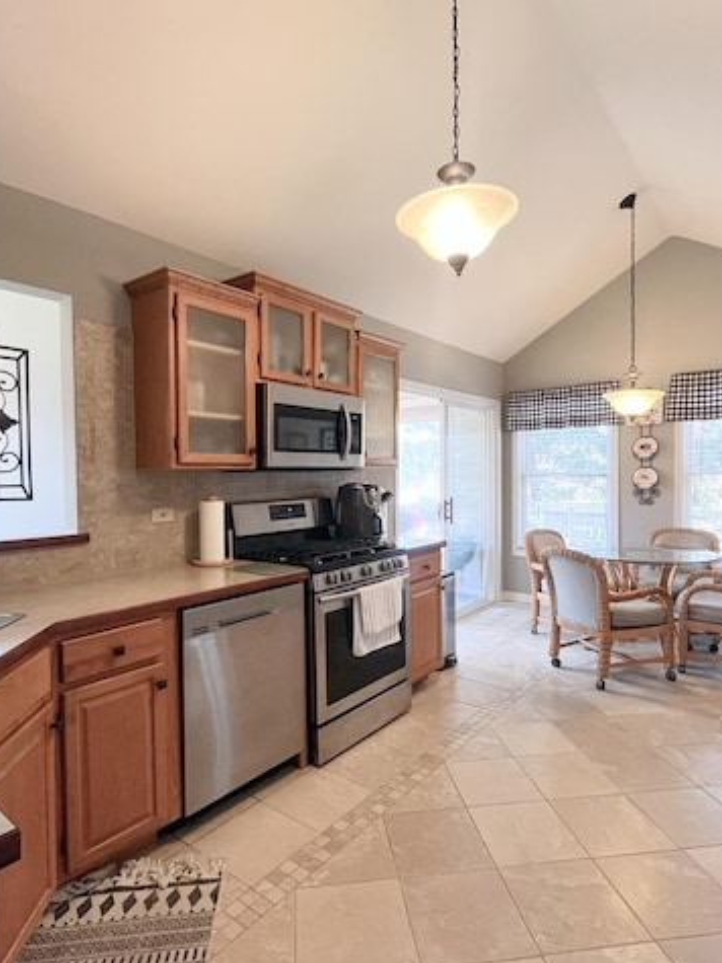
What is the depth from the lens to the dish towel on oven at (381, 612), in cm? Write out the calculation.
Opposite edges: (401, 577), (355, 656)
Physical span parallel to the image plane: about 46.2 cm
Apparent span = sqrt((401 - 355)^2 + (656 - 577)^2) = 91 px
Focal length: about 590 px
Depth = focal length * physical span / apparent span = 590 * 46.2 / 91 = 299.5 cm
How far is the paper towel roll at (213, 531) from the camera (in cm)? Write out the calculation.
Opposite edges: (212, 497), (212, 566)
Physical span parallel to the image plane: about 33.3 cm
Apparent span = 566 - 497 = 69 px
Depth = focal length * physical span / apparent span = 590 * 33.3 / 69 = 284.7 cm
